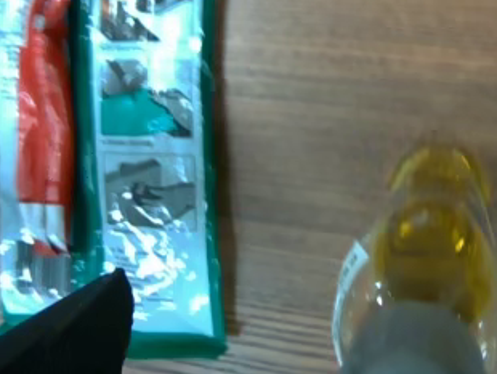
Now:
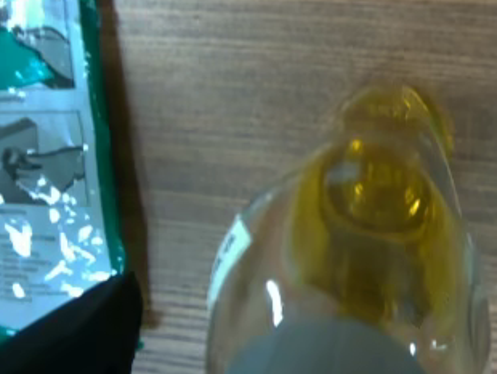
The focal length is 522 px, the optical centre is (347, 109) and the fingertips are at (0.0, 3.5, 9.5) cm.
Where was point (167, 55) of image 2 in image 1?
[263, 114]
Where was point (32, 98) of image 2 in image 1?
[159, 144]
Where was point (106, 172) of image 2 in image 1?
[211, 204]
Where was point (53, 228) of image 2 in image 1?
[165, 247]
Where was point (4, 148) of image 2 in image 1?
[133, 181]
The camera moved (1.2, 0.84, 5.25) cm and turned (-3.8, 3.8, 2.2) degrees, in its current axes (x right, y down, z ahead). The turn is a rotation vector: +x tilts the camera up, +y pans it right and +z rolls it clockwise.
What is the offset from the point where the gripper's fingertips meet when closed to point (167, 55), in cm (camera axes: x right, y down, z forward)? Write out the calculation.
Match in image 1: (263, 114)
Lens distortion: small
Corrected for the turn = (263, 114) rotated by (3.8, -3.8, -2.2) degrees = (226, 83)
Parallax in x = 226 - 167 = 59 px
Pixels from centre = 226 - 347 = -121 px
Depth = (focal length · move right - pixels from centre · move ahead) / parallax = (522 · 1.2 - (-121) · 5.25) / 59 = (626.4 - (-635.25)) / 59 = 1261.65 / 59 = 21.4 cm
Right of the camera = (x - centre x) · depth / focal length = (167 - 347) · 21.4 / 522 = -7.4 cm
Down from the camera = (y - centre y) · depth / focal length = (55 - 109) · 21.4 / 522 = -2.2 cm
From the fingertips = (right, down, depth) - fingertips = (-7.4, -2.2, 21.4) - (0.0, 3.5, 9.5) = (-7.4, -5.7, 11.9) cm
Between the fingers? no
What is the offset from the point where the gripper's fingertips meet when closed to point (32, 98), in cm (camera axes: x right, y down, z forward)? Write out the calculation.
Match in image 1: (159, 144)
Lens distortion: small
Corrected for the turn = (159, 144) rotated by (3.8, -3.8, -2.2) degrees = (120, 118)
Parallax in x = 120 - 32 = 88 px
Pixels from centre = 120 - 347 = -227 px
Depth = (focal length · move right - pixels from centre · move ahead) / parallax = (522 · 1.2 - (-227) · 5.25) / 88 = (626.4 - (-1191.75)) / 88 = 1818.15 / 88 = 20.7 cm
Right of the camera = (x - centre x) · depth / focal length = (32 - 347) · 20.7 / 522 = -12.5 cm
Down from the camera = (y - centre y) · depth / focal length = (98 - 109) · 20.7 / 522 = -0.4 cm
From the fingertips = (right, down, depth) - fingertips = (-12.5, -0.4, 20.7) - (0.0, 3.5, 9.5) = (-12.5, -3.9, 11.2) cm
Between the fingers? no
